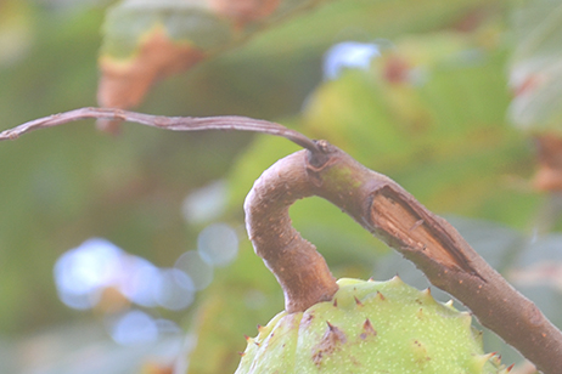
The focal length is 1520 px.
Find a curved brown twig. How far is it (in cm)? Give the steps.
Position in the image: (286, 239)
Opposite edges: (267, 170), (307, 307)
Size in the image = sqrt((307 - 267)^2 + (307 - 170)^2) = 143 px
Actual size ≈ 2.2 cm
Distance from the camera = focal length * actual size / size in the image = 1520 * 2.2 / 143 = 23.4 cm
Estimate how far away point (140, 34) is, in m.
0.310
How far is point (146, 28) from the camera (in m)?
0.311
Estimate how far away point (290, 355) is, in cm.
23.4
